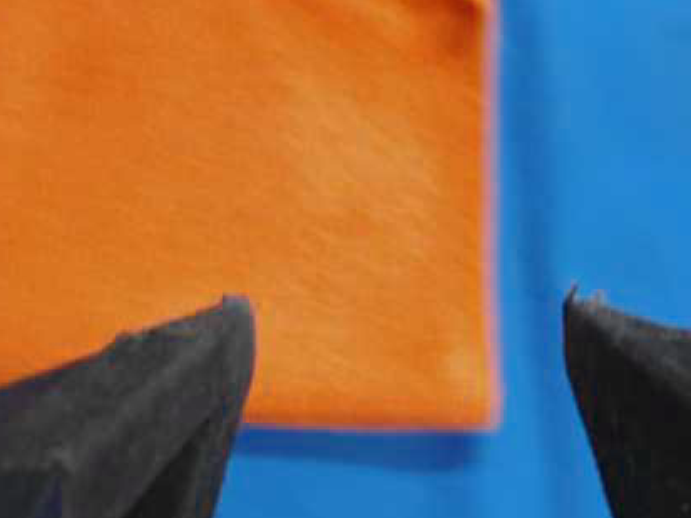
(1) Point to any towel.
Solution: column 183, row 154
